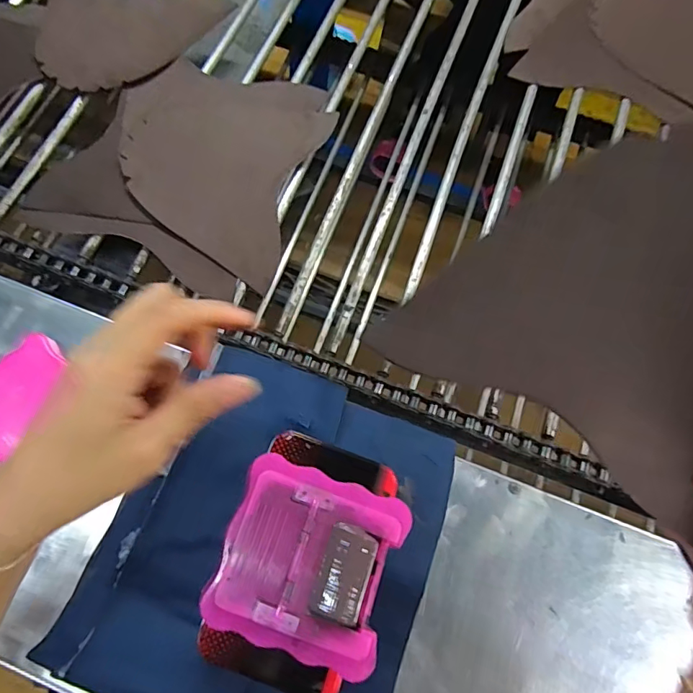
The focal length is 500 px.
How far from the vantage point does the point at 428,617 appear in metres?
0.414

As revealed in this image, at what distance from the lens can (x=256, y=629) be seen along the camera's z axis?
27.7cm

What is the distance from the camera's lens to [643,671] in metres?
0.426

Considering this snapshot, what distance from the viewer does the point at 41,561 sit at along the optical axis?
37.8 cm

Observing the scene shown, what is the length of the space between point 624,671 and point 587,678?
33 mm

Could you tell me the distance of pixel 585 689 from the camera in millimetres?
413

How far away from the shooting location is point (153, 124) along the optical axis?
1.923ft

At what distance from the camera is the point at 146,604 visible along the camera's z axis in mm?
367

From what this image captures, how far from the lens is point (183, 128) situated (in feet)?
1.923

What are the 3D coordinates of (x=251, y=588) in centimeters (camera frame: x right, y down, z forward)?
(-5.8, 14.5, 28.3)

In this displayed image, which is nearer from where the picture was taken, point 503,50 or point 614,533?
point 614,533

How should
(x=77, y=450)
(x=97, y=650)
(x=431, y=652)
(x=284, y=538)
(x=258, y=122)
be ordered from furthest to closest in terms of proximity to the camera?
1. (x=258, y=122)
2. (x=431, y=652)
3. (x=97, y=650)
4. (x=284, y=538)
5. (x=77, y=450)

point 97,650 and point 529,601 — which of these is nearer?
point 97,650

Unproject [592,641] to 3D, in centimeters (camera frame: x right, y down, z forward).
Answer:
(20.0, 24.6, 42.8)

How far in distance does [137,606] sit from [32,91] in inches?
23.64

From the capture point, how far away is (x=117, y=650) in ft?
1.140

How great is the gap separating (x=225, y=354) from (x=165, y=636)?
24.0 cm

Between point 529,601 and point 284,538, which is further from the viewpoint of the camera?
point 529,601

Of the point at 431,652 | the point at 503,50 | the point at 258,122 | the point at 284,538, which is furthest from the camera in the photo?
the point at 503,50

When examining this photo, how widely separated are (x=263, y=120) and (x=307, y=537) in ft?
1.653

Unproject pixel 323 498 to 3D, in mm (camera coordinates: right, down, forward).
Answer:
(-16, 97, 311)

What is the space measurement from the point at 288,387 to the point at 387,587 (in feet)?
0.625

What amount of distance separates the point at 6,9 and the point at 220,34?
30.1 cm
